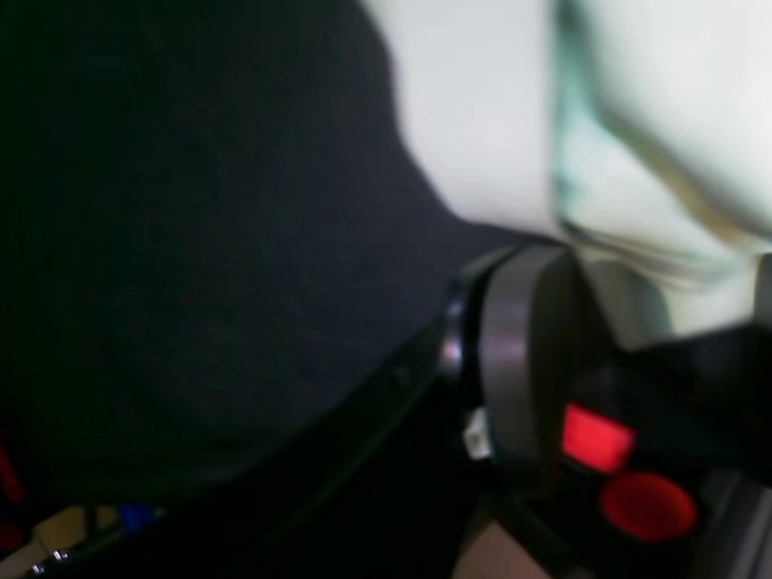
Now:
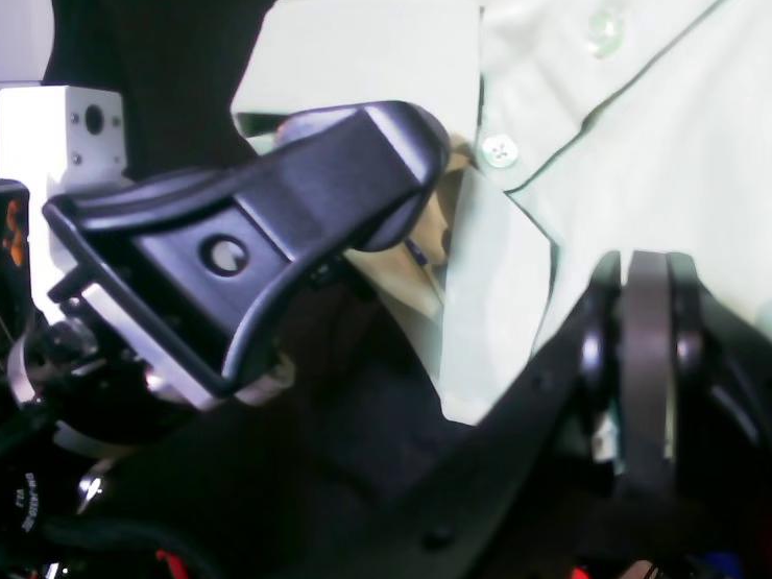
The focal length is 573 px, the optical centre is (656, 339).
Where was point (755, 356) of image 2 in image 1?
on the gripper
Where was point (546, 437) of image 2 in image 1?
on the gripper
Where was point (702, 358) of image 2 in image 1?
on the gripper
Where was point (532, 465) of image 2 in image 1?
on the gripper
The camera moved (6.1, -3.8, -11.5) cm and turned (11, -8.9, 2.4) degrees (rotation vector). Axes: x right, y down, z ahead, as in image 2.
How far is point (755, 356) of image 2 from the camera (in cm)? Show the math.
Same point in image 1: it moves with the camera, so can't triangulate
Estimated depth ≈ 9.2 cm
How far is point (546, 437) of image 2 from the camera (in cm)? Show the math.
Same point in image 1: it moves with the camera, so can't triangulate
Estimated depth ≈ 7.5 cm
